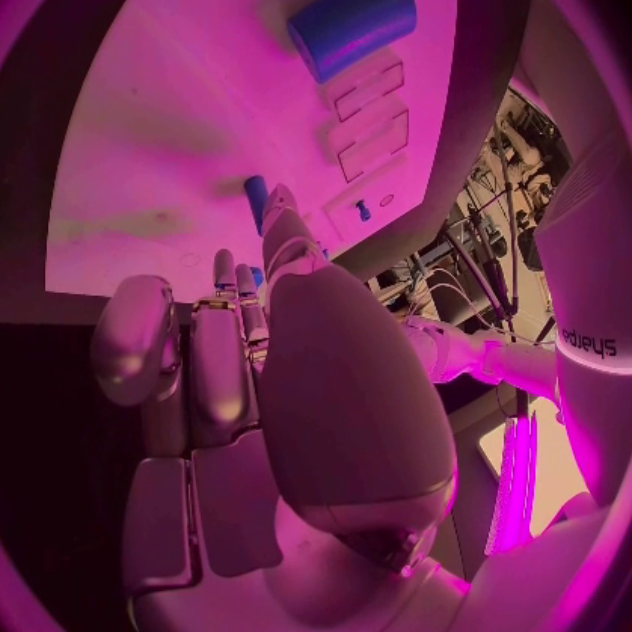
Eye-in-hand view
The spot at (444, 183) is at a depth of 29.6 cm.
The spot at (421, 285) and the spot at (326, 208) differ in depth, and the closer of them is the spot at (326, 208).
The estimated depth of the spot at (285, 174) from the camera is 15.3 cm.
Ranking the spot at (386, 159) and the spot at (439, 187) by depth, the farther comes out as the spot at (439, 187).
The spot at (442, 109) sits 14.4 cm from the camera.
